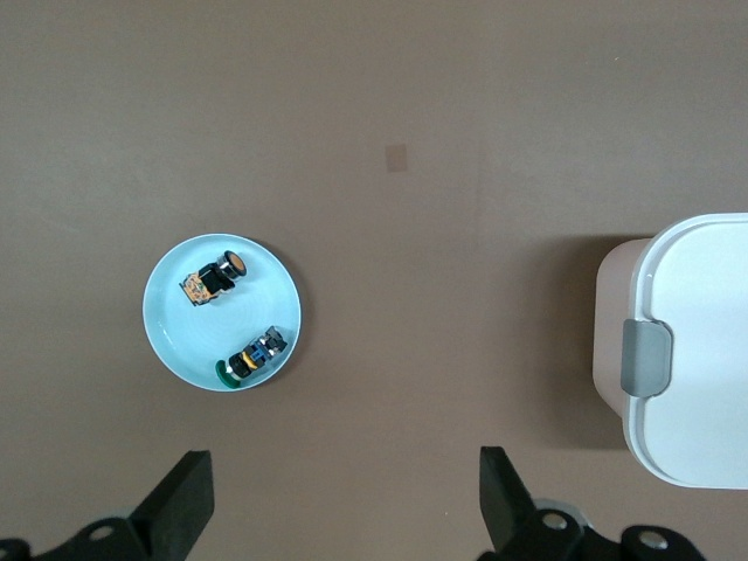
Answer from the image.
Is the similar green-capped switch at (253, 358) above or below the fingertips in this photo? above
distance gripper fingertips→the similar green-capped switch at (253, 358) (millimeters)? 366 millimeters
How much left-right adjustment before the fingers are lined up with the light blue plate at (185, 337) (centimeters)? 22.1 centimeters left
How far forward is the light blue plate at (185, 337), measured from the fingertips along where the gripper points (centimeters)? 37.5 centimeters
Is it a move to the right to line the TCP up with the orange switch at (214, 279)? nope
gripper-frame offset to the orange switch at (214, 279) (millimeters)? 172 millimeters left, 38 millimeters up and 344 millimeters forward
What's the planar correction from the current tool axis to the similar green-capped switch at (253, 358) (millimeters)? 130 millimeters left and 49 millimeters down
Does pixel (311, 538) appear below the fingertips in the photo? yep
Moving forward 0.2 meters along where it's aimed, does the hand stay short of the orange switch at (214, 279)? yep
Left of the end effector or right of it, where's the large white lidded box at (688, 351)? right
